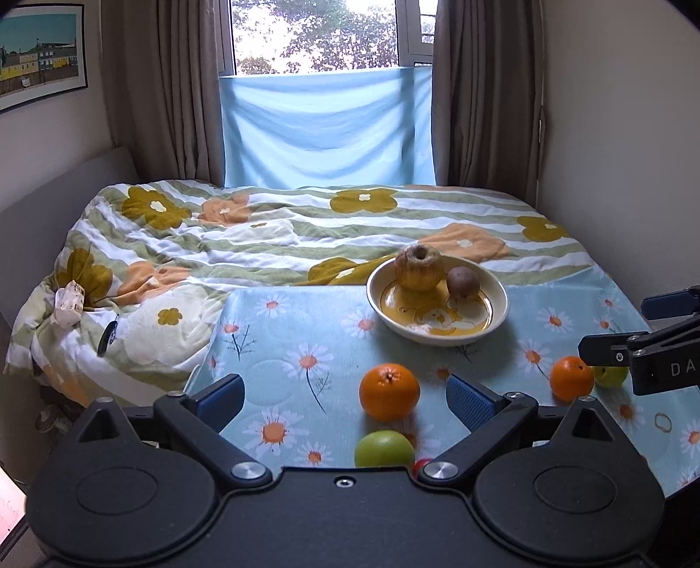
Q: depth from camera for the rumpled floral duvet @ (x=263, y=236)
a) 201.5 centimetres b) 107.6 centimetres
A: b)
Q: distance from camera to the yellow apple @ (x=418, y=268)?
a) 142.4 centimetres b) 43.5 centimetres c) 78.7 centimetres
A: b)
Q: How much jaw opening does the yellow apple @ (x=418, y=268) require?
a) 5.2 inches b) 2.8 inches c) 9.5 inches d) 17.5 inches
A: b)
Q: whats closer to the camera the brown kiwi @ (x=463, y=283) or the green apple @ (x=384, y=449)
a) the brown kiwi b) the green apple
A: b)
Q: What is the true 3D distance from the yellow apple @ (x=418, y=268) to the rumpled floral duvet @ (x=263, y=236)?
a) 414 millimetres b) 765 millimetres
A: b)
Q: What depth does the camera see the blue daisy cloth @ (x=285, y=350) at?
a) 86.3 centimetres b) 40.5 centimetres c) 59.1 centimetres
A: b)
